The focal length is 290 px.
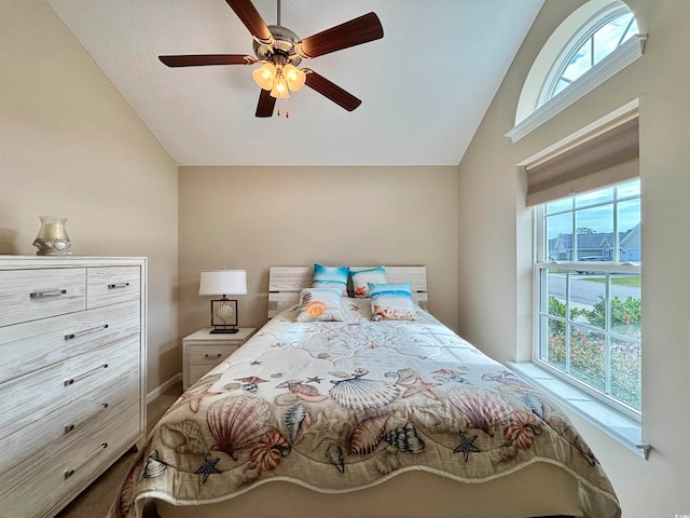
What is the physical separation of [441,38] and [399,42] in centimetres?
28

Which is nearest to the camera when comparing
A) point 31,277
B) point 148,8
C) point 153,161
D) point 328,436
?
point 328,436

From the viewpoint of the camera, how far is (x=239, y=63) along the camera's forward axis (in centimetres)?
157

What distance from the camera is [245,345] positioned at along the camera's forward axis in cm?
175

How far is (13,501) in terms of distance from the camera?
119 cm

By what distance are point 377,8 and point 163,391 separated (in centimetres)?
357

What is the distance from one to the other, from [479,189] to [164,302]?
10.6ft

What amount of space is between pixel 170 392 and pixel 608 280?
352 centimetres

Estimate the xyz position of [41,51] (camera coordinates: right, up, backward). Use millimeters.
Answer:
(-1796, 1228, -1737)

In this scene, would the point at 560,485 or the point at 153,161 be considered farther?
the point at 153,161

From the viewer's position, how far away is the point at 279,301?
3059mm

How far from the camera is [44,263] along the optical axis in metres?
1.33

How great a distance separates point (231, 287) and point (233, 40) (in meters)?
1.92

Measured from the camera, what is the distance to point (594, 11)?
1.64m

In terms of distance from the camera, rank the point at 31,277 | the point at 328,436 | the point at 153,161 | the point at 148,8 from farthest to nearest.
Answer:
the point at 153,161 → the point at 148,8 → the point at 31,277 → the point at 328,436

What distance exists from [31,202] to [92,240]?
448 mm

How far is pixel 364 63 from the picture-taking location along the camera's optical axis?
214 centimetres

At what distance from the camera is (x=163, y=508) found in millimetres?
1009

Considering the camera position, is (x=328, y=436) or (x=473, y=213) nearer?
(x=328, y=436)

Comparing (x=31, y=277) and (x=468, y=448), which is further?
(x=31, y=277)

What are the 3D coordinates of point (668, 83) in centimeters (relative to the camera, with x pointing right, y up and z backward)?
(127, 69, -115)

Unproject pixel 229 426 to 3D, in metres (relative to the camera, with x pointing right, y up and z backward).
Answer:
(-0.40, -0.58, -1.01)

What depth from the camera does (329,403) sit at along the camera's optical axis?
1.08 m
